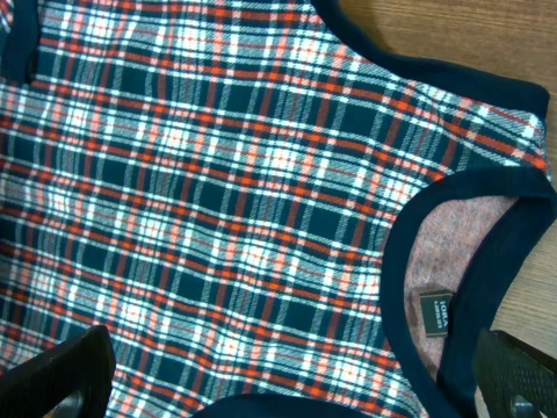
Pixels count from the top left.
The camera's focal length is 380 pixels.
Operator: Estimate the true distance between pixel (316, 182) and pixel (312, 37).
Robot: The distance is about 9.6 cm.
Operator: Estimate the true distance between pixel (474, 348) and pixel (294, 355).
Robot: The distance is about 12.6 cm.
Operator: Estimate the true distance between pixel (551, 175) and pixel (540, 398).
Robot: The distance is about 21.2 cm.
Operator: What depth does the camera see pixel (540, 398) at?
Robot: Its depth is about 6.9 cm.
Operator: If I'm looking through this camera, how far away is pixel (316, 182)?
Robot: Depth: 26.3 cm.
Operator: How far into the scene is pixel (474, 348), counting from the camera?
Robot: Somewhere near 24.4 cm.
